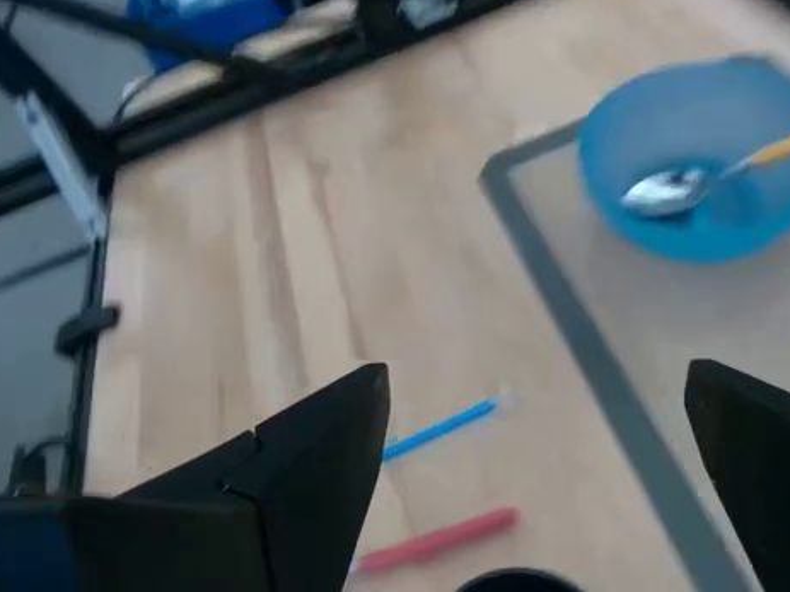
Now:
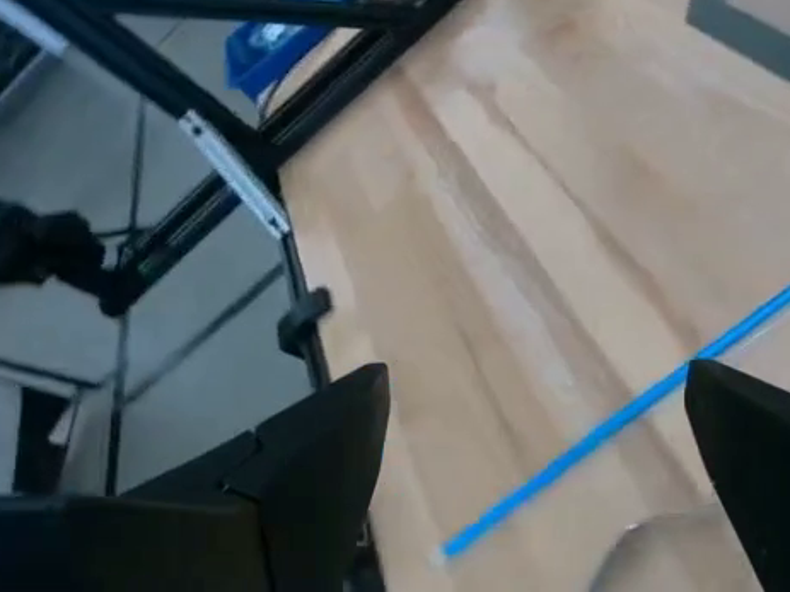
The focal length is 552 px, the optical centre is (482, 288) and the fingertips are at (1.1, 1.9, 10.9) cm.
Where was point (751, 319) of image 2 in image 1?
[426, 433]
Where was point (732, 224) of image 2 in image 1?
[442, 354]
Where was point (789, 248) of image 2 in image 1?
[468, 386]
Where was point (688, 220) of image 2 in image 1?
[416, 341]
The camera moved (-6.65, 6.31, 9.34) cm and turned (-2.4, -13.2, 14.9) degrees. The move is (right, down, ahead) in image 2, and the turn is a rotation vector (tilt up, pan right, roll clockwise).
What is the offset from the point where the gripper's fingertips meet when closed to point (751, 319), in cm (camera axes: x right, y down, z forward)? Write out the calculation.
Match in image 1: (426, 433)
Lens distortion: small
With the camera's turn undone = (426, 433) rotated by (2.4, 13.2, -14.9) degrees = (589, 403)
Shift in x = 589 - 751 = -162 px
Pixels from centre = 589 - 482 = 107 px
Depth = (focal length · move right - pixels from centre · move ahead) / shift = (552 · (-6.65) - 107 · 9.34) / (-162) = (-3670.8 - 999.38) / (-162) = -4670.18 / (-162) = 28.8 cm
Right of the camera = (x - centre x) · depth / focal length = (751 - 482) · 28.8 / 552 = 14.0 cm
Down from the camera = (y - centre y) · depth / focal length = (319 - 288) · 28.8 / 552 = 1.6 cm
From the fingertips = (right, down, depth) - fingertips = (14.0, 1.6, 28.8) - (1.1, 1.9, 10.9) = (12.9, -0.3, 17.9) cm
Is that point where the fingertips would close? no
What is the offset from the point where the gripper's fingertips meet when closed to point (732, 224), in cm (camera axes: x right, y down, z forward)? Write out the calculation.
Match in image 1: (442, 354)
Lens distortion: small
With the camera's turn undone = (442, 354) rotated by (2.4, 13.2, -14.9) degrees = (584, 323)
Shift in x = 584 - 732 = -148 px
Pixels from centre = 584 - 482 = 102 px
Depth = (focal length · move right - pixels from centre · move ahead) / shift = (552 · (-6.65) - 102 · 9.34) / (-148) = (-3670.8 - 952.68) / (-148) = -4623.48 / (-148) = 31.2 cm
Right of the camera = (x - centre x) · depth / focal length = (732 - 482) · 31.2 / 552 = 14.1 cm
Down from the camera = (y - centre y) · depth / focal length = (224 - 288) · 31.2 / 552 = -3.6 cm
From the fingertips = (right, down, depth) - fingertips = (14.1, -3.6, 31.2) - (1.1, 1.9, 10.9) = (13.0, -5.5, 20.3) cm
Is that point where the fingertips would close? no
